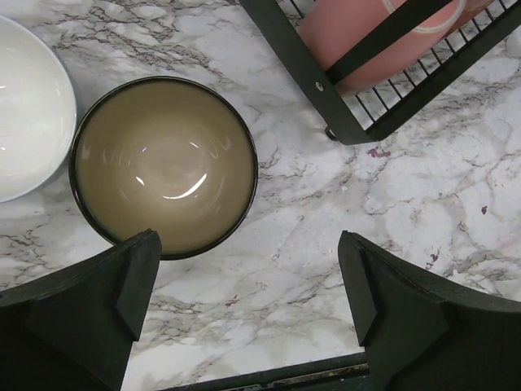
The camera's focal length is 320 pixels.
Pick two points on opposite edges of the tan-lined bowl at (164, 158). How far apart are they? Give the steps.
Actual span ≈ 12.1 cm
Edges: (76, 137), (253, 194)
Apparent span = √((253 - 76)² + (194 - 137)²) = 186 px
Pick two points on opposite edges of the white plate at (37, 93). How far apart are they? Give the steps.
Actual span ≈ 9.2 cm
Edges: (38, 37), (38, 187)
Apparent span = 187 - 37 = 150 px
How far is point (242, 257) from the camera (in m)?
0.30
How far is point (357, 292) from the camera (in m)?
0.13
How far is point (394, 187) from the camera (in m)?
0.33
